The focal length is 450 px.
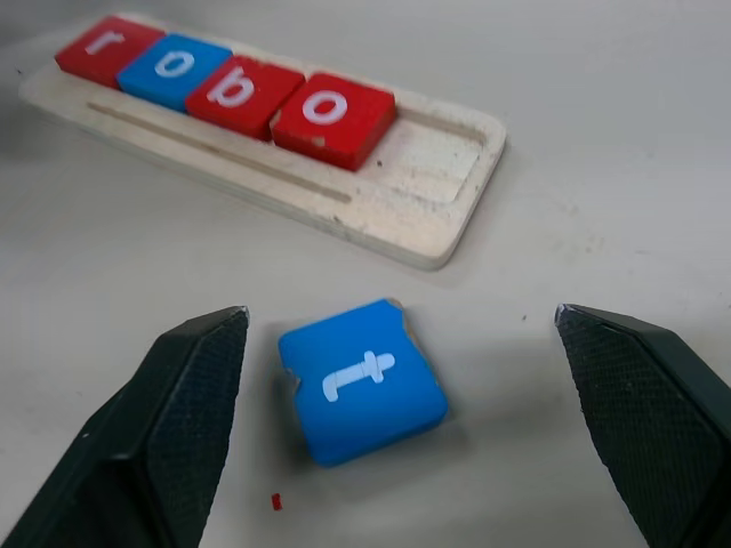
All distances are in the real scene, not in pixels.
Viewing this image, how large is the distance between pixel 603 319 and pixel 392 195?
2.73 inches

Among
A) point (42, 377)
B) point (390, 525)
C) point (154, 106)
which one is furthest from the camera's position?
point (154, 106)

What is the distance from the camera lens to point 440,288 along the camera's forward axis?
0.120 metres

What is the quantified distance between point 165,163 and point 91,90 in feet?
0.152

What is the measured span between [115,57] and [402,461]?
0.164 meters

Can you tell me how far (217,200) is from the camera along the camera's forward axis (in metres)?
0.139

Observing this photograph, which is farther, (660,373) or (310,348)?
(310,348)

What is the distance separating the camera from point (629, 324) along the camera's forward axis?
8.0cm

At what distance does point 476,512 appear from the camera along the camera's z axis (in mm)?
90

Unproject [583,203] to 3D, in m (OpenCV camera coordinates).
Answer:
(0.066, -0.021, 0.131)

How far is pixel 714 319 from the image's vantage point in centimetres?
11.1

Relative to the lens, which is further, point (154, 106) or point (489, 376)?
point (154, 106)

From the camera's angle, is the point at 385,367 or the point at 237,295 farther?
the point at 237,295

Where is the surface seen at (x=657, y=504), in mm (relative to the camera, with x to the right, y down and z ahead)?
(46, 35, 68)

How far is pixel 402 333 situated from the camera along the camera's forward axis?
0.341 feet

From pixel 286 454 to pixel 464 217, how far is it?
0.079 m

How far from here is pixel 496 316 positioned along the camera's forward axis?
0.114 metres

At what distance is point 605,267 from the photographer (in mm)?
120

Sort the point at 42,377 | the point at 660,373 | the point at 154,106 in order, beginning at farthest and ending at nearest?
the point at 154,106
the point at 42,377
the point at 660,373

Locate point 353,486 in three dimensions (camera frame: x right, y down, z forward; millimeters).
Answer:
(-1, 45, 95)

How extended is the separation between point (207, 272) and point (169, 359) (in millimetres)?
60

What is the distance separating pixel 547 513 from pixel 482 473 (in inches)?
0.54

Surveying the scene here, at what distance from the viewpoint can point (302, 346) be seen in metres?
0.103
